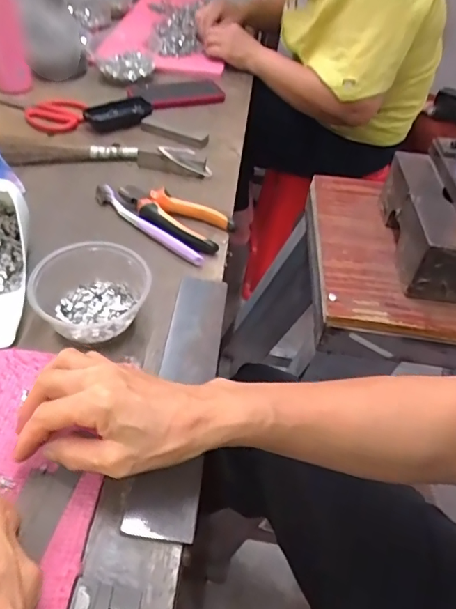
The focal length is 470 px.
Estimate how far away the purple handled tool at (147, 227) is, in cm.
56.2
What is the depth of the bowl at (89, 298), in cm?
44.6
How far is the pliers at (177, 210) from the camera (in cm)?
56.4
